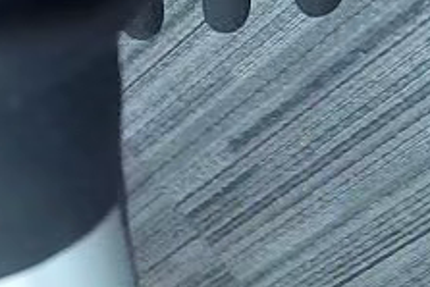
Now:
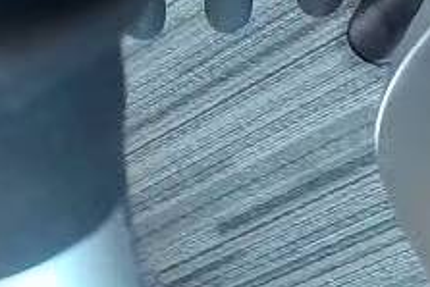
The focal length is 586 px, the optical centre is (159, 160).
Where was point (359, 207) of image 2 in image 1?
[368, 96]
